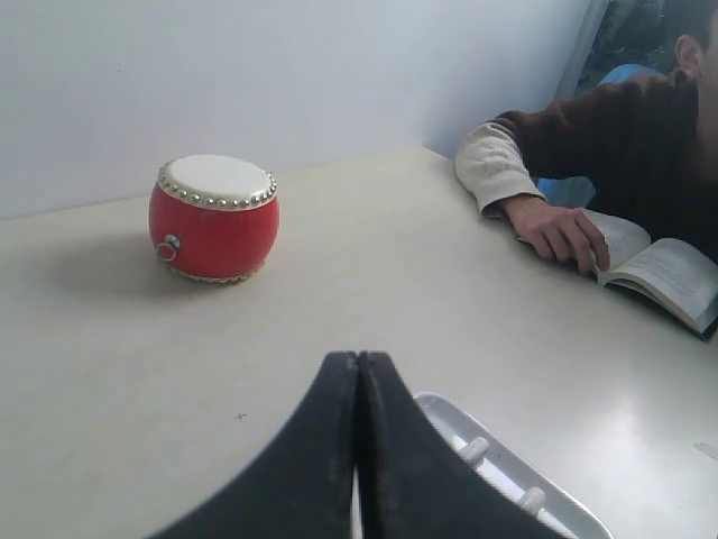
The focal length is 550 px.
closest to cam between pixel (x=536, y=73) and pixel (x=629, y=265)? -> Pixel (x=629, y=265) is in front.
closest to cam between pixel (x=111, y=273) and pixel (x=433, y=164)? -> Pixel (x=111, y=273) is in front.
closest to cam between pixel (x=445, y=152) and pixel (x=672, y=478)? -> Pixel (x=672, y=478) is in front.
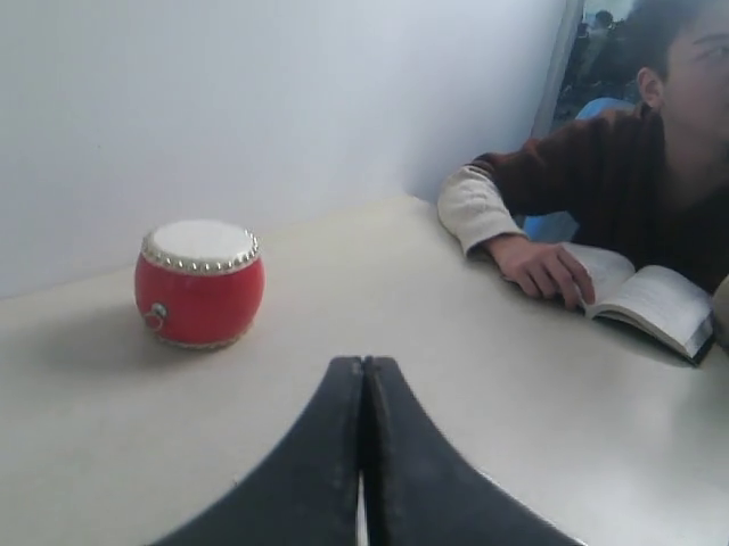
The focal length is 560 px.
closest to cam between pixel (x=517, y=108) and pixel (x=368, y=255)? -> Pixel (x=368, y=255) is in front.
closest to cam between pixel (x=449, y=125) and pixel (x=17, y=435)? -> Pixel (x=17, y=435) is in front.
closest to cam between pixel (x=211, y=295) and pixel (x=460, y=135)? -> Pixel (x=211, y=295) is in front.
